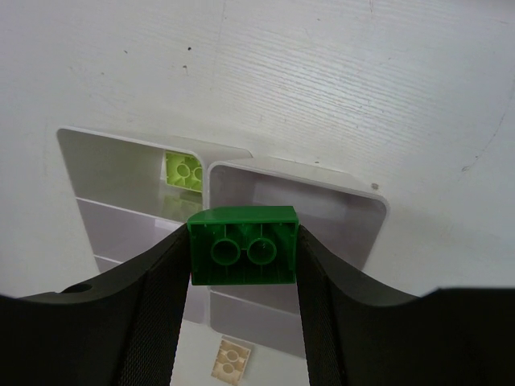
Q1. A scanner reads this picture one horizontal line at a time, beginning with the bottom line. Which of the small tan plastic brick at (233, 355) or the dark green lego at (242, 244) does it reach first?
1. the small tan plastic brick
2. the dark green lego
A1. 1.

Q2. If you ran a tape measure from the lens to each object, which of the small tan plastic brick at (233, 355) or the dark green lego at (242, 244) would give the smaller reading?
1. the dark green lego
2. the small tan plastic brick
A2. 1.

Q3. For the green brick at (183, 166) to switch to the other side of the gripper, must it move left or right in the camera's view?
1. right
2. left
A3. 1.

